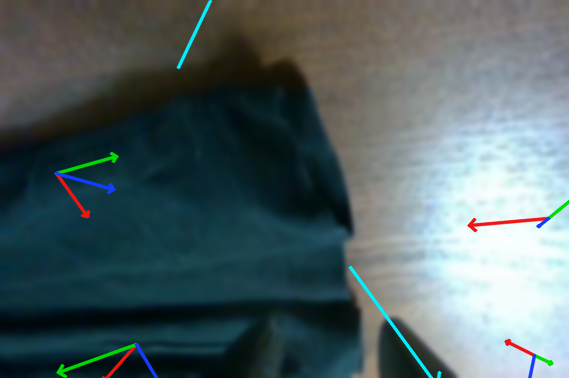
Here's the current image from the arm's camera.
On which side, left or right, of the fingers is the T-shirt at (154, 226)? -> left
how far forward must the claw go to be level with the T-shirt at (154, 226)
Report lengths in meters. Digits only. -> 0.059
